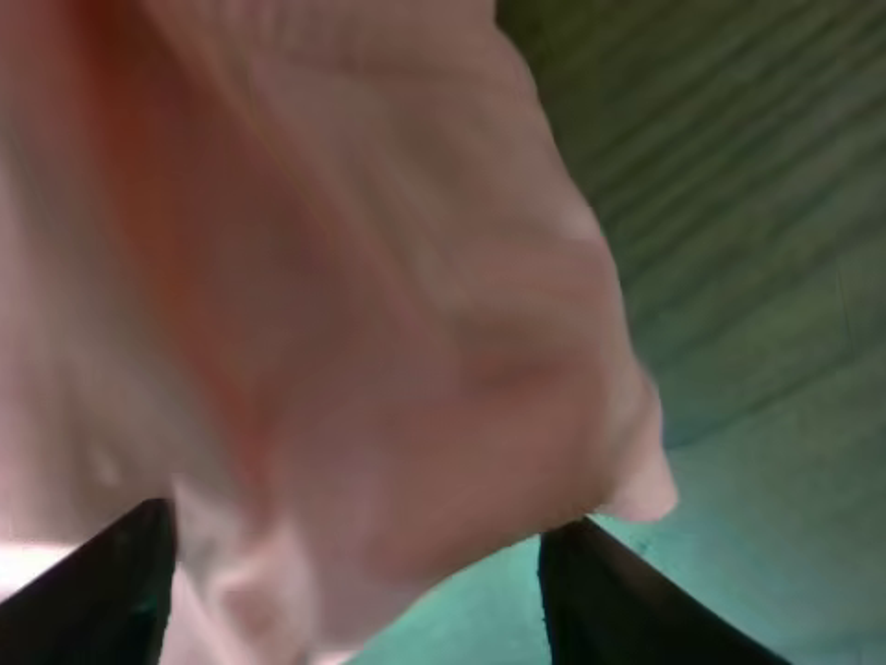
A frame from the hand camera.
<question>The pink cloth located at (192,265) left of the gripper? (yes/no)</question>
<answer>yes</answer>
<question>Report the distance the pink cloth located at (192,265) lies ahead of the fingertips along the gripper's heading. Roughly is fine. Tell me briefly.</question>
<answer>About 24 mm.</answer>
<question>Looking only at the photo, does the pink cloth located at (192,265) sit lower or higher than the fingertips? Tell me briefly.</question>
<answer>The pink cloth located at (192,265) is higher in the photo.</answer>
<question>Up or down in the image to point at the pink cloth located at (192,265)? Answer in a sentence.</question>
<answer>Move up in the image.</answer>
